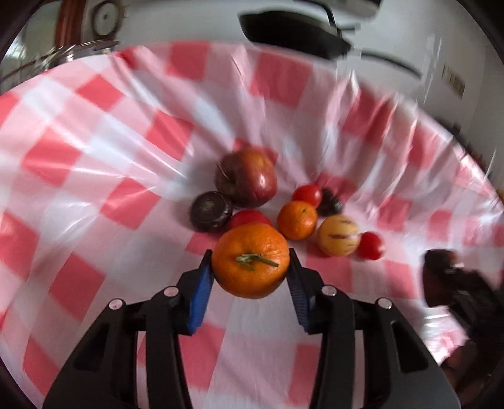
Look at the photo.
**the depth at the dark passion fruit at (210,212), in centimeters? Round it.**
17 centimeters

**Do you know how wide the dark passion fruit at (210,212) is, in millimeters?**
41 millimeters

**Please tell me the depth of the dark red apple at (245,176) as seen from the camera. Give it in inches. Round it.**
7 inches

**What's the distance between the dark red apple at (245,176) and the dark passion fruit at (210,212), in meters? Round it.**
0.05 meters

